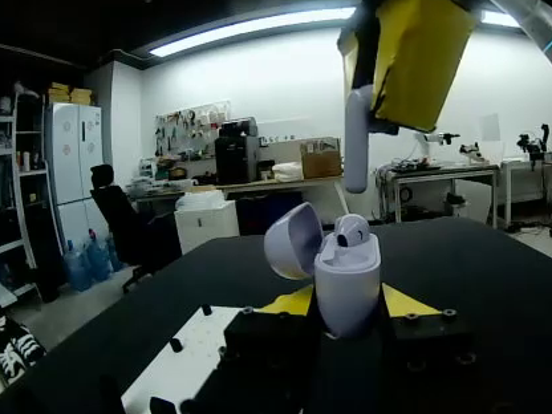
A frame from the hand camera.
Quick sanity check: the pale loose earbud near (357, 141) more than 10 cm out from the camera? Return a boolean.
false
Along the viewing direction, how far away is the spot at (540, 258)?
Around 28.0 cm.
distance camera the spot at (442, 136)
It's 224.3 cm away.
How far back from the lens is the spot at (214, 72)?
Depth: 324.9 cm.
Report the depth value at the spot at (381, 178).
Estimated at 255.6 cm.
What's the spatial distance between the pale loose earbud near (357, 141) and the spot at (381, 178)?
Close to 268.0 cm.
